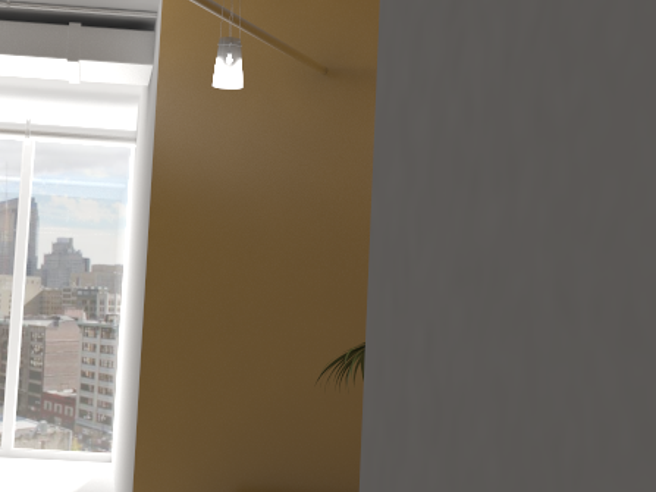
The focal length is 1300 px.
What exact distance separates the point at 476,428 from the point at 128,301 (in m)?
13.1

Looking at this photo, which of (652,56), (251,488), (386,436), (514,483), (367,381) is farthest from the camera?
(251,488)

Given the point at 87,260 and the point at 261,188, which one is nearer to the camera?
the point at 261,188

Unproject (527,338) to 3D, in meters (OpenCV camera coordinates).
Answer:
(0.17, 0.08, 1.14)

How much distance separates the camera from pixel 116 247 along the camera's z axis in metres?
17.7

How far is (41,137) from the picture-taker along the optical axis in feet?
49.2

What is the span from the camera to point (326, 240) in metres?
9.29

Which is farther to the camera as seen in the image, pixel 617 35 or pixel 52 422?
pixel 52 422

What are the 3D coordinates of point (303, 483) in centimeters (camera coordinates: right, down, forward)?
(-18, 166, 921)

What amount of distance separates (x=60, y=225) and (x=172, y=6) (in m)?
8.27

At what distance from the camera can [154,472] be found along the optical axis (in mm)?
9601

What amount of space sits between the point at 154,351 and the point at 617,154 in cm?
888

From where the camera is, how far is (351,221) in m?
9.23

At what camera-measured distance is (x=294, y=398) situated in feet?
30.4

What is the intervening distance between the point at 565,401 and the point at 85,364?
1692 centimetres

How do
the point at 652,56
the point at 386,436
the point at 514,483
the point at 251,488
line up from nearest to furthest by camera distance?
1. the point at 652,56
2. the point at 514,483
3. the point at 386,436
4. the point at 251,488

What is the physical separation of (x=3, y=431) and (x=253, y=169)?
30.0 ft

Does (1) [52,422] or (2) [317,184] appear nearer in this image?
(2) [317,184]

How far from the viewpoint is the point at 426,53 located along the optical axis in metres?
1.55

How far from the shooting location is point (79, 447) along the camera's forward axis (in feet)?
57.3

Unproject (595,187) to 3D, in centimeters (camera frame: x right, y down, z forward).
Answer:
(20, -4, 101)

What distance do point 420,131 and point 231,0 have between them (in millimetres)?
8355

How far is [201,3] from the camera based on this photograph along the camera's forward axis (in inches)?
292
